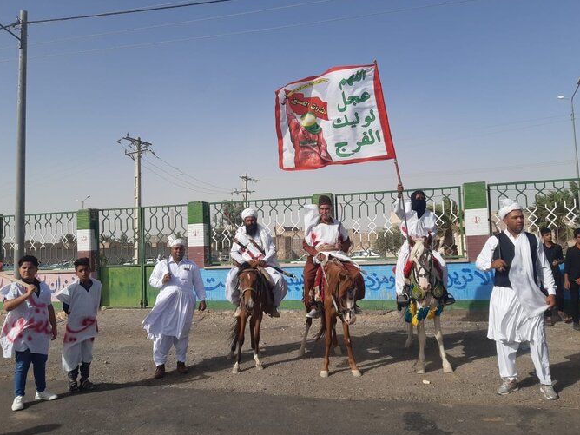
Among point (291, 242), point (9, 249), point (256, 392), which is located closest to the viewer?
point (256, 392)

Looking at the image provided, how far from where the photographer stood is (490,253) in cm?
528

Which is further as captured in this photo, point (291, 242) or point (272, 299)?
point (291, 242)

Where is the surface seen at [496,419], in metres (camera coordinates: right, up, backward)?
(1.95, -1.91, -4.37)

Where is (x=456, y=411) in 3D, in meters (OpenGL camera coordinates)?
(1.67, -1.95, -4.65)

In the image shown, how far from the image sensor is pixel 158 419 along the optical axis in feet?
15.3

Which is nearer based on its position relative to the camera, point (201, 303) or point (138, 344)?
point (201, 303)

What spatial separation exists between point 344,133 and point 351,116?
0.25 m

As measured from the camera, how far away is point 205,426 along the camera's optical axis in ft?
14.6

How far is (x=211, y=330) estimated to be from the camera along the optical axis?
9.58 meters

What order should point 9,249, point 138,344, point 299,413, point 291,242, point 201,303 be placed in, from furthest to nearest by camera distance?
point 9,249 > point 291,242 > point 138,344 > point 201,303 > point 299,413

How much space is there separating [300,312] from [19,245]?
649 centimetres

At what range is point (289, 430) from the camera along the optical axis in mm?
4298

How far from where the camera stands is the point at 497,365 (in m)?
6.16

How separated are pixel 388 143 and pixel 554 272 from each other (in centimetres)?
451

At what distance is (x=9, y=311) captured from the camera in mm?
5190

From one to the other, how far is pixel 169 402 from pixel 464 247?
6.94 metres

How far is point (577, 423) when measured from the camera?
13.8ft

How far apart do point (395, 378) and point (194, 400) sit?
2.49 meters

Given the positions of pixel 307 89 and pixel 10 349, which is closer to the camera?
pixel 10 349

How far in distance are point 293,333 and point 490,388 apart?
425cm

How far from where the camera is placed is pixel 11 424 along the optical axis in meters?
4.69

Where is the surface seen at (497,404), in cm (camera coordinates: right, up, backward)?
(217, -195, -482)
